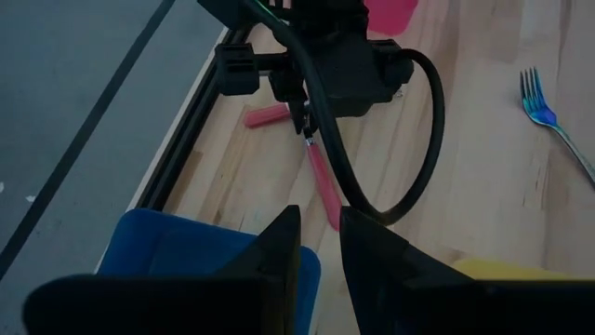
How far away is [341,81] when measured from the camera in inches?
8.31

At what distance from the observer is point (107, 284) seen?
35 mm

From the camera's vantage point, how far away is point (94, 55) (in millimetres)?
1557

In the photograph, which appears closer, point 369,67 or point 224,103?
point 369,67

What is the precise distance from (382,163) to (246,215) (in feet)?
0.525

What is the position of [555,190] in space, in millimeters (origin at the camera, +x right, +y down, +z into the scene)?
(265, 20, 308)

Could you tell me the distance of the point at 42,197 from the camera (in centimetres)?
129.3

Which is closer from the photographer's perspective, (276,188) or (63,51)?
(276,188)

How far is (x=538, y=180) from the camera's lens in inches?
12.34

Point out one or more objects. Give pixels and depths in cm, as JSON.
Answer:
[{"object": "handle", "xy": [321, 187], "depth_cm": 32.5}]

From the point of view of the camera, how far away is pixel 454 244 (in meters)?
0.299

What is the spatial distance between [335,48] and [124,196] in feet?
4.313

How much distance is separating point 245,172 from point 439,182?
0.213m

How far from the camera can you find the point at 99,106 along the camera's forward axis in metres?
1.439

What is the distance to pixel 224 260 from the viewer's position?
0.311 metres

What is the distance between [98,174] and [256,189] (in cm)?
128.7

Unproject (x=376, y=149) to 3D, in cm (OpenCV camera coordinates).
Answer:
(8.7, -2.4, 34.1)

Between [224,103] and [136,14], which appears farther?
[136,14]
